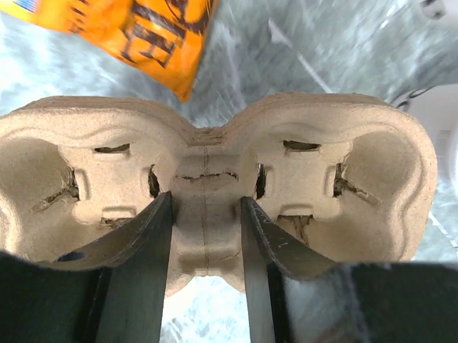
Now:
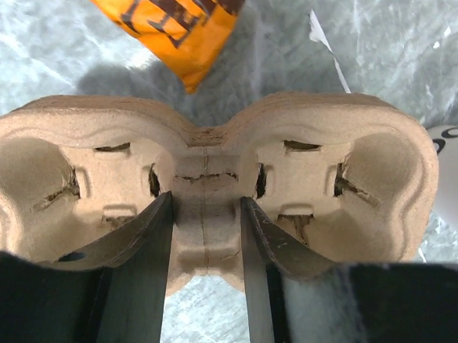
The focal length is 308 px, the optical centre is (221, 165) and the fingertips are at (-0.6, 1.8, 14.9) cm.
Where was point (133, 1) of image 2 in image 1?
[128, 41]
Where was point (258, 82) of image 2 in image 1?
[238, 84]
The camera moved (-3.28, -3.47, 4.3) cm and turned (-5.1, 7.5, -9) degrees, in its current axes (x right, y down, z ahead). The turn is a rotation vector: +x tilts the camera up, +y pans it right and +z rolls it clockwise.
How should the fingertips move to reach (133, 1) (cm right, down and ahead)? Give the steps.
Match in image 1: (128, 41)
Lens distortion: small
With the camera's turn undone = (128, 41) rotated by (5.1, -7.5, 9) degrees = (102, -17)
Shift in x = 102 − 133 = -31 px
Pixels from centre = 102 − 221 = -119 px
Depth = (focal length × move right − pixels from centre × move ahead) / shift = (308 × (-3.28) − (-119) × 4.3) / (-31) = (-1010.24 − (-511.7)) / (-31) = -498.54 / (-31) = 16.1 cm
Right of the camera ≈ -4.7 cm
Down from the camera ≈ -8.7 cm
From the fingertips = (right, down, depth) − fingertips = (-4.7, -8.7, 16.1) − (-0.6, 1.8, 14.9) = (-4.1, -10.5, 1.2) cm
Between the fingers? no
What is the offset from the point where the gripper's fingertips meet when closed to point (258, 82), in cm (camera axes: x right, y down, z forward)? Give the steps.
Match in image 1: (238, 84)
Lens distortion: small
With the camera's turn undone = (238, 84) rotated by (5.1, -7.5, 9) degrees = (213, 55)
Shift in x = 213 − 258 = -45 px
Pixels from centre = 213 − 221 = -8 px
Depth = (focal length × move right − pixels from centre × move ahead) / shift = (308 × (-3.28) − (-8) × 4.3) / (-45) = (-1010.24 − (-34.4)) / (-45) = -975.84 / (-45) = 21.7 cm
Right of the camera = (x − centre x) × depth / focal length = (258 − 221) × 21.7 / 308 = 2.6 cm
Down from the camera = (y − centre y) × depth / focal length = (82 − 165) × 21.7 / 308 = -5.8 cm
From the fingertips = (right, down, depth) − fingertips = (2.6, -5.8, 21.7) − (-0.6, 1.8, 14.9) = (3.2, -7.6, 6.8) cm
Between the fingers? no
